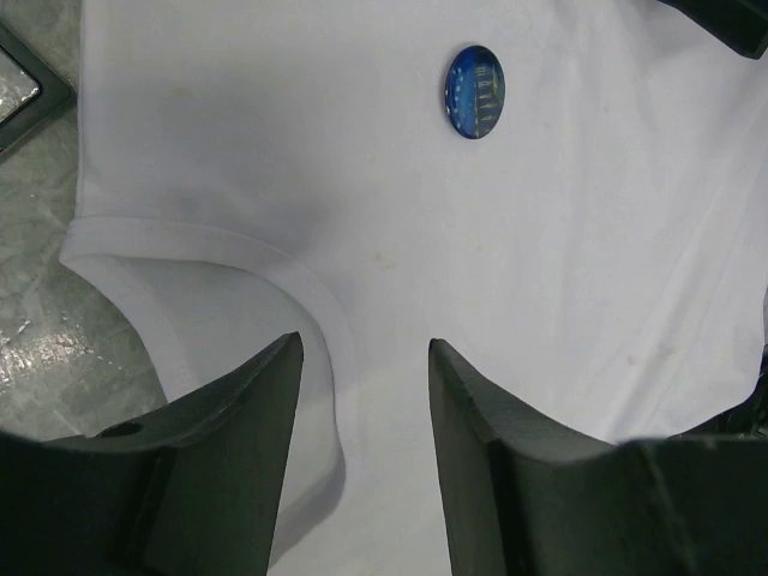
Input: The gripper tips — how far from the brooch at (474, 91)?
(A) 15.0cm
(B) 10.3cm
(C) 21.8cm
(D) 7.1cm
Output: A
